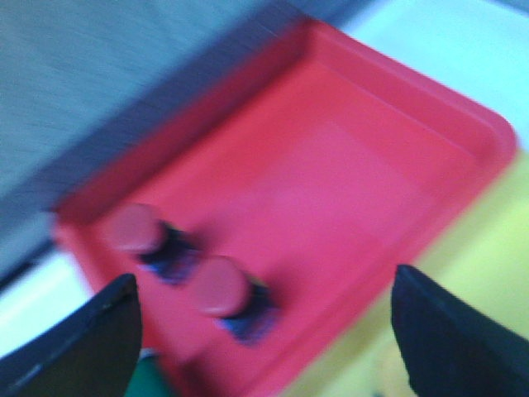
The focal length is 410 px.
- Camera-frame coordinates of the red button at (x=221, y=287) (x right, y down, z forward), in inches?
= [-1.0, 2.3, 9.6]
